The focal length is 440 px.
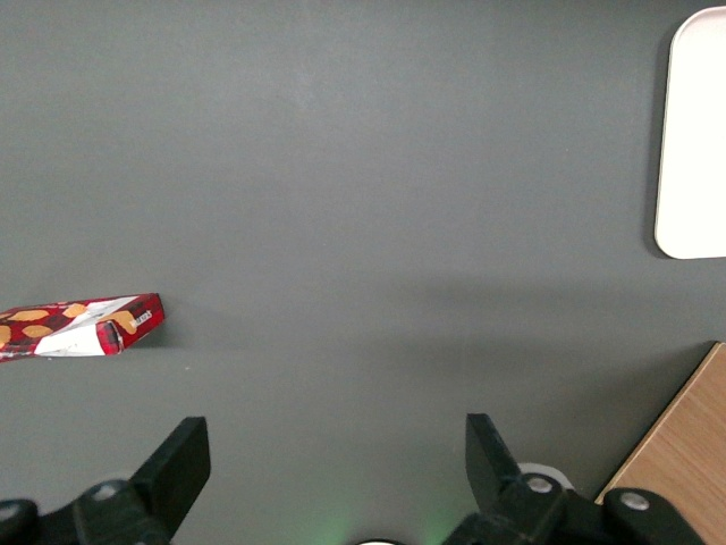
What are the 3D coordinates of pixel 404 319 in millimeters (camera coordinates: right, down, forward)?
(50, 54, 577)

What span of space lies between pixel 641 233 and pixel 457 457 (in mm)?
381

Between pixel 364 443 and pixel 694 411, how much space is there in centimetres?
42.3

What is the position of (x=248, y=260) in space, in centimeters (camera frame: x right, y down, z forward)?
(-15.2, -2.3, 57.1)

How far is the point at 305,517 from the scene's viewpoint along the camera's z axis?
66.7 cm

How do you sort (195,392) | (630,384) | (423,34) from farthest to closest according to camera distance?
(195,392), (630,384), (423,34)

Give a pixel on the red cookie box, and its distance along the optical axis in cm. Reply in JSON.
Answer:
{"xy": [79, 327], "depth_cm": 50.7}

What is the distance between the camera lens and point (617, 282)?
545mm

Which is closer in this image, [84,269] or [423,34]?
[423,34]

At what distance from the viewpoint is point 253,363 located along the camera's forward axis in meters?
0.608

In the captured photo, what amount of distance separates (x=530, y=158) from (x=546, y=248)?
11.0cm

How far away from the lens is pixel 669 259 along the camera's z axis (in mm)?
533

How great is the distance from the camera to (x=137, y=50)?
1.692 ft

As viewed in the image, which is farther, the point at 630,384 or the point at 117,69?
the point at 630,384

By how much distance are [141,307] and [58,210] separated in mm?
171

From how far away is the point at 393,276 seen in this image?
56.3 cm

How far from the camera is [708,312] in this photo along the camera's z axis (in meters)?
0.546

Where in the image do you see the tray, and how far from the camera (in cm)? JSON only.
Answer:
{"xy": [692, 136], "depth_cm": 49.5}

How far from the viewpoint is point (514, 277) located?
553mm
